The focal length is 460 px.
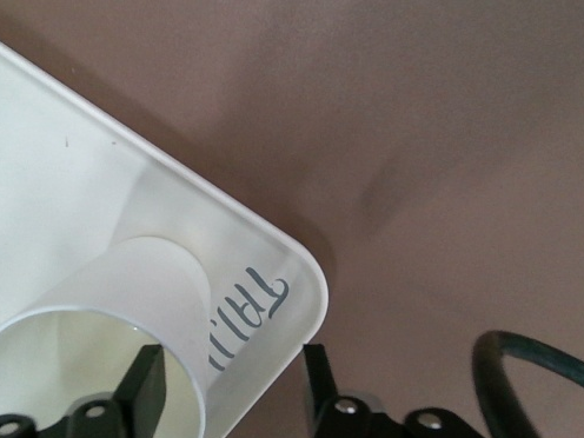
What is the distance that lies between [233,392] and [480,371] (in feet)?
0.499

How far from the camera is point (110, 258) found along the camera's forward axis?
0.586ft

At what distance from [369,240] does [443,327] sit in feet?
0.201

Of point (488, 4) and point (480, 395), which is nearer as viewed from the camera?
point (480, 395)

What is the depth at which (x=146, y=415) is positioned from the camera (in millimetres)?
136

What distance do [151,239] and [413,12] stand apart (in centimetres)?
15.0

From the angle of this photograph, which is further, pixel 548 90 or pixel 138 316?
pixel 548 90

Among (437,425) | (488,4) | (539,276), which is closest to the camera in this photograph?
(437,425)

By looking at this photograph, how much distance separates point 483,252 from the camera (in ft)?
0.728

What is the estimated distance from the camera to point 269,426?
10.00 inches

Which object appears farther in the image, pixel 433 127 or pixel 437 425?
pixel 433 127

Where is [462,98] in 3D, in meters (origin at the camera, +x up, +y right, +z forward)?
(0.052, 0.073, 0.198)

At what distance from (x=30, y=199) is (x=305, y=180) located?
12.9 cm

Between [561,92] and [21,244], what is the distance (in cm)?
25.5

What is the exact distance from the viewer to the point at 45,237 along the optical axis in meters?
0.212

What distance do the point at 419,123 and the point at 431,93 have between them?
0.043ft

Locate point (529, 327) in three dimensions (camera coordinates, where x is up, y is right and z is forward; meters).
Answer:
(-0.054, 0.117, 0.236)

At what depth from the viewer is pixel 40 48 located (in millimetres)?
187

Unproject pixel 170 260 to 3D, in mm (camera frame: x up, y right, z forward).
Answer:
(-18, -52, 192)

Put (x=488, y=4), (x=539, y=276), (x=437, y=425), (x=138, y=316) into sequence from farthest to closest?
(x=539, y=276) → (x=488, y=4) → (x=138, y=316) → (x=437, y=425)

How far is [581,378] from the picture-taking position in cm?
16.4

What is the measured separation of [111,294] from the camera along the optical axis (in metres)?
0.146

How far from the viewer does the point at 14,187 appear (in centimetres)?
20.3
